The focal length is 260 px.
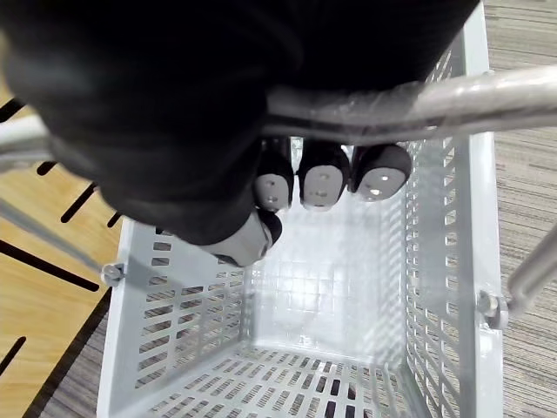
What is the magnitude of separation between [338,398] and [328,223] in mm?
201

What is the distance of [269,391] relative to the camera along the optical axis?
25.3cm

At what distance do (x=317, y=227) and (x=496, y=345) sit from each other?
249mm

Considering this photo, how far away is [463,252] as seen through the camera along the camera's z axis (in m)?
0.15

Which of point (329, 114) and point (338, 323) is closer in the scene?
point (329, 114)

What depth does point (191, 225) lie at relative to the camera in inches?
2.82

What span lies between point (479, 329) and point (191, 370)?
0.822 feet

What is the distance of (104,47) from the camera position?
3.9 cm

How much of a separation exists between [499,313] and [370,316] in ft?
0.73

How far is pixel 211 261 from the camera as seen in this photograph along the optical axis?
303mm

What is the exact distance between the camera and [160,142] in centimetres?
5.0

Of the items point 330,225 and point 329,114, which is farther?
point 330,225

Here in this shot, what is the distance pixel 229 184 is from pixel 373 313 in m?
0.32

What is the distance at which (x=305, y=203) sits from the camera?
10.3cm

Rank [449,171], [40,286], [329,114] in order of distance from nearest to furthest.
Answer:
1. [329,114]
2. [449,171]
3. [40,286]

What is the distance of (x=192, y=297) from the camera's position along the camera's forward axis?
0.28m

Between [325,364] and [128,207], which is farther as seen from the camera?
[325,364]

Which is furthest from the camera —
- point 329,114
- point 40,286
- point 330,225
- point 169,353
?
point 40,286

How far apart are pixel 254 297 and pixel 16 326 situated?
0.53 m

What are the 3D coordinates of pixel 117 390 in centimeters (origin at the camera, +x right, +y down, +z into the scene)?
(-11.8, 13.1, 20.1)

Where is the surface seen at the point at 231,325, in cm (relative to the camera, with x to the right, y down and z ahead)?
(-5.2, 13.5, 33.6)

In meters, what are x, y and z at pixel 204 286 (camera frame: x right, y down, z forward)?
(-0.075, 0.075, 0.291)

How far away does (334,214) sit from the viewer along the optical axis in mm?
365
